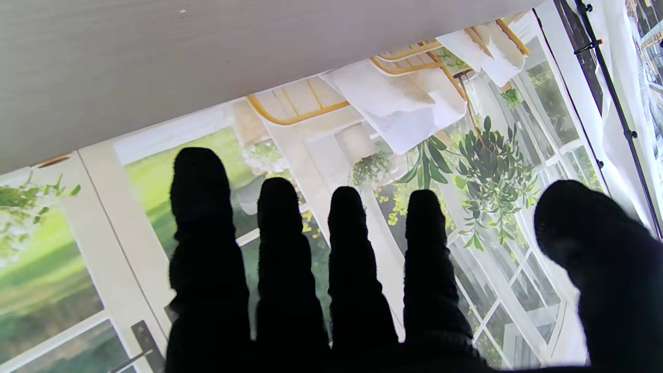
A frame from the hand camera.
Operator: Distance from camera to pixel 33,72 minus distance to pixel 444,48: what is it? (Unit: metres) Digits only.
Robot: -0.477
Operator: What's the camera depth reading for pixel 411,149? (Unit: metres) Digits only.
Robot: 0.609
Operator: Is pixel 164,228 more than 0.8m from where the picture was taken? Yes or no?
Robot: no
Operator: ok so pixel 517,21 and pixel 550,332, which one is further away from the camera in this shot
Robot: pixel 517,21
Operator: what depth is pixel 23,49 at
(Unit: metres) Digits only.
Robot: 0.189
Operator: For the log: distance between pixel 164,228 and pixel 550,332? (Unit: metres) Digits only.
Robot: 0.864
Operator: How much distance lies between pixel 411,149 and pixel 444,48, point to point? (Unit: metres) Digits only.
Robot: 0.288
